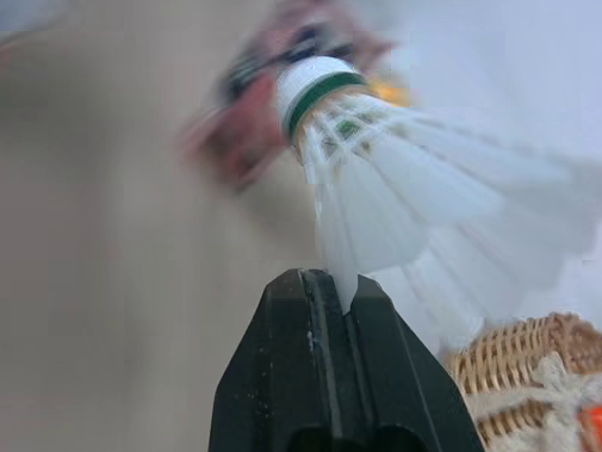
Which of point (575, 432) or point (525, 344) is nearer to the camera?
point (575, 432)

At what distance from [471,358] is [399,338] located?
350 mm

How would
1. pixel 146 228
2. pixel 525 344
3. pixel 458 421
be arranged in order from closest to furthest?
1. pixel 458 421
2. pixel 146 228
3. pixel 525 344

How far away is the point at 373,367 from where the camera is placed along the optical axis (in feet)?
0.21

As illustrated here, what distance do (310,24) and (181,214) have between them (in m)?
0.13

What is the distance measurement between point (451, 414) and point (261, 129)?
25.4 cm

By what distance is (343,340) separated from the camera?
6.8cm

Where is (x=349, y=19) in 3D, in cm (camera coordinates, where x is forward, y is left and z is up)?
(25.6, -2.6, 11.1)

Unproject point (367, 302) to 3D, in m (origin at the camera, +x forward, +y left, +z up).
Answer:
(0.074, -0.011, -0.012)

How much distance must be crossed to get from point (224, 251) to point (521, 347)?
235 mm

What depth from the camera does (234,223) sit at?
319 millimetres

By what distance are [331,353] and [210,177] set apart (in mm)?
270

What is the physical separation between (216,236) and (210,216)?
0.01 m

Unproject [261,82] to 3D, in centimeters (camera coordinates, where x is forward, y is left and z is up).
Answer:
(28.2, 2.4, 8.6)

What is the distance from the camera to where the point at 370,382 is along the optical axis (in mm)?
61

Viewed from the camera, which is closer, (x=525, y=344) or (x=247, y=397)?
(x=247, y=397)

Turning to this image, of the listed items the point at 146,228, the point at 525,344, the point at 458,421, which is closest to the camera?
the point at 458,421

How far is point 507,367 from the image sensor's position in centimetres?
34.3

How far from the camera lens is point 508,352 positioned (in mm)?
356

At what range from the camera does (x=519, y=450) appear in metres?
0.30

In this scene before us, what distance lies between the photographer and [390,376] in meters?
0.06

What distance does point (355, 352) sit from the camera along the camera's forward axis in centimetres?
6.7

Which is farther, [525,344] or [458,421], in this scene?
[525,344]
